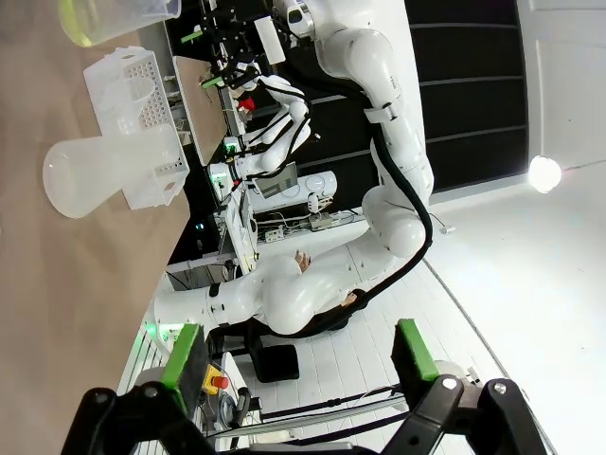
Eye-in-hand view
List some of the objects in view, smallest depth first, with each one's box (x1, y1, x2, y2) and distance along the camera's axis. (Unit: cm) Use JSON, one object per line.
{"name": "white plastic cup", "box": [43, 124, 180, 218], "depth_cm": 39.0}
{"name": "white plastic cup", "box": [93, 77, 156, 135], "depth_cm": 46.3}
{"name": "clear plastic container", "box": [93, 77, 155, 118], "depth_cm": 51.9}
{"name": "white plastic basket", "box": [83, 46, 189, 209], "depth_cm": 54.0}
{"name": "red emergency stop button", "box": [211, 376, 229, 390], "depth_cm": 92.6}
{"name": "black office chair", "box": [244, 327, 299, 383], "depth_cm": 289.4}

